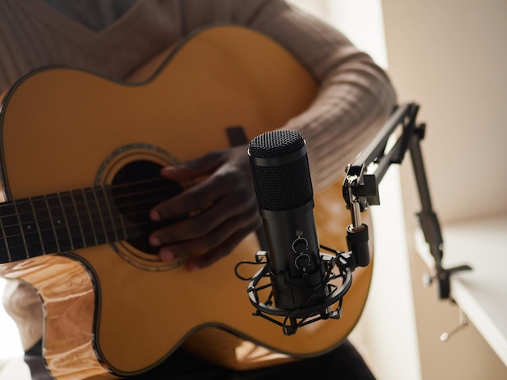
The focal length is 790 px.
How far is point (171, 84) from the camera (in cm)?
102.1
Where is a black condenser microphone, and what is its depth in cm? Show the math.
Position in the image: (288, 219)
Opposite edges: (275, 132), (301, 310)
Apparent size = √((301 − 275)² + (310 − 132)²) = 180 px
Physical size ≈ 14.9 cm
Depth = focal length × physical size ÷ apparent size = 790 × 14.9 ÷ 180 = 65.4 cm
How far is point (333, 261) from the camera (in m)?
0.672
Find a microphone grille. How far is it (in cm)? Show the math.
Position in the image: (281, 175)
Opposite edges: (274, 131), (287, 209)
Apparent size = √((287 − 274)² + (209 − 131)²) = 79 px
Physical size ≈ 6.4 cm
Depth = focal length × physical size ÷ apparent size = 790 × 6.4 ÷ 79 = 64.0 cm
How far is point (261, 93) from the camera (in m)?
1.086
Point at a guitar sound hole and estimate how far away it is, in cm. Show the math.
Position in the image: (141, 200)
Opposite edges: (140, 250), (142, 161)
Apparent size = √((142 − 140)² + (250 − 161)²) = 89 px
Physical size ≈ 10.7 cm
Depth = focal length × physical size ÷ apparent size = 790 × 10.7 ÷ 89 = 95.0 cm
